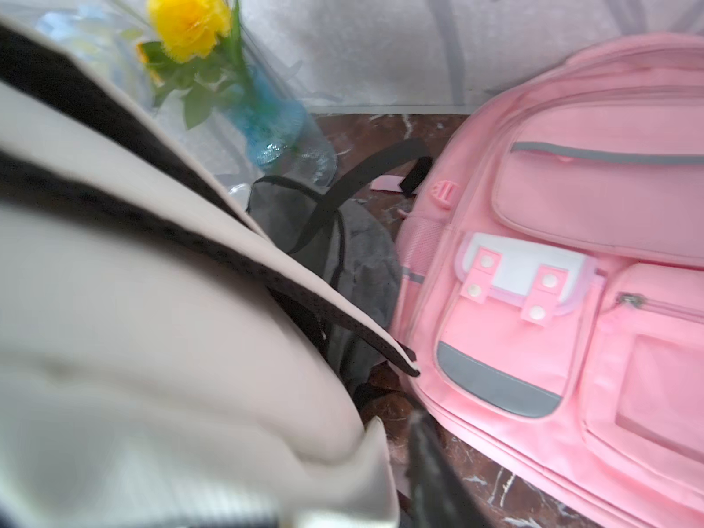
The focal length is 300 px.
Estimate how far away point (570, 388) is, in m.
0.250
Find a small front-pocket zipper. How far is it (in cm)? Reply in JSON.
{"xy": [637, 301], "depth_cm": 25.0}
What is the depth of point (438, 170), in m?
0.395
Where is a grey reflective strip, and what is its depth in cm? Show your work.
Location: (517, 397)
Endpoints: (486, 401), (500, 370)
Span in the image = sqrt((500 - 486)^2 + (401 - 370)^2) = 34 px
Physical span ≈ 3.0 cm
Depth = focal length * physical span / span in the image = 300 * 3.0 / 34 = 26.5 cm
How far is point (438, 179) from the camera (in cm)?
39.1
